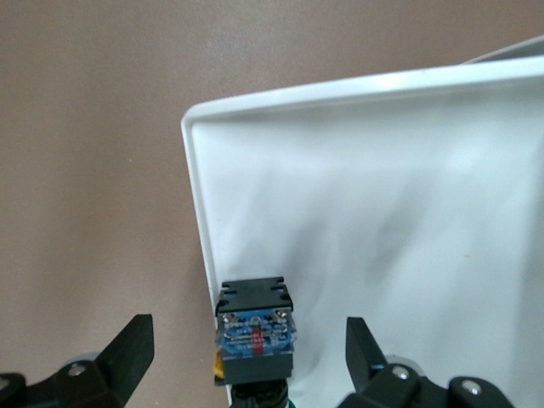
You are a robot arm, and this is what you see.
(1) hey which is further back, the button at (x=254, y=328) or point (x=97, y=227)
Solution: Of the button at (x=254, y=328) and point (x=97, y=227), the camera is farther from point (x=97, y=227).
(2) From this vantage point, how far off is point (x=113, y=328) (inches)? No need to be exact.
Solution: The z-distance from the camera to point (x=113, y=328) is 11 in.
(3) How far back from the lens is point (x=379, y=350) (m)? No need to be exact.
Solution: Looking through the camera, point (x=379, y=350) is about 0.12 m away.
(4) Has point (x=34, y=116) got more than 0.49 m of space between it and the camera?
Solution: nope
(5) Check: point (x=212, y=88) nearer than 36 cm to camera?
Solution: yep
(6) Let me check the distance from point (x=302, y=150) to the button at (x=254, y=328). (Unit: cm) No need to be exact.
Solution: Point (x=302, y=150) and the button at (x=254, y=328) are 9 cm apart.
